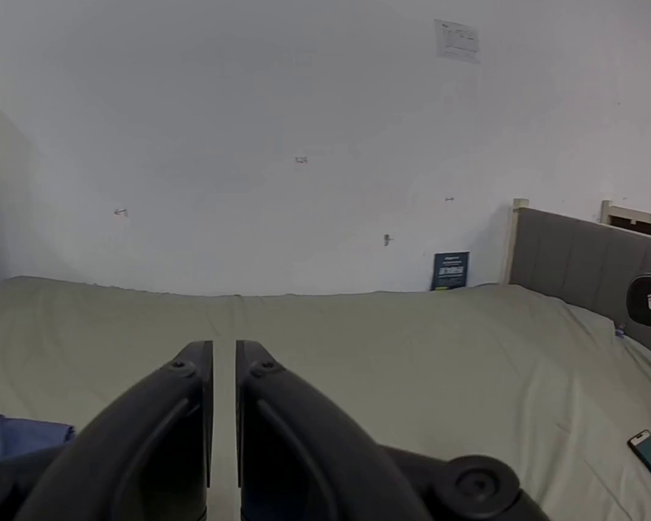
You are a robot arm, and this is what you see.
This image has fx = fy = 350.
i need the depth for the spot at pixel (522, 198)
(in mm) 1442 mm.
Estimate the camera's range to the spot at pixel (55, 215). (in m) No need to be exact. 0.99 m.
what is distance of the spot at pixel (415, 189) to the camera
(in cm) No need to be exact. 130 cm.
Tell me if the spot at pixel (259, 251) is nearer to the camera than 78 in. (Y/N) Y.
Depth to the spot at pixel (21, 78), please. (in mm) 804 mm.
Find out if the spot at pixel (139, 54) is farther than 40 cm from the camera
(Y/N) Y.
